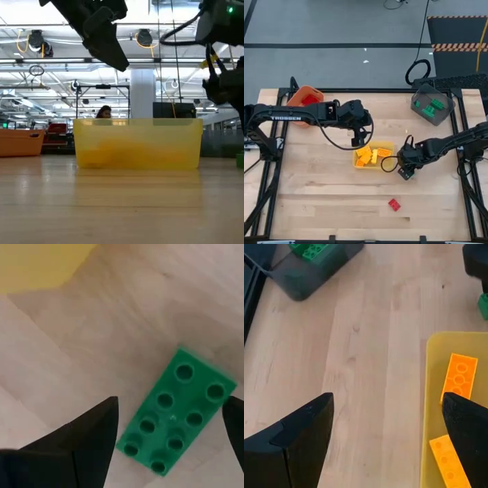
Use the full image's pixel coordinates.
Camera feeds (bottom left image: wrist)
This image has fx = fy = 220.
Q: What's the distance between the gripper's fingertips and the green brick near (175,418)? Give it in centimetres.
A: 0.8cm.
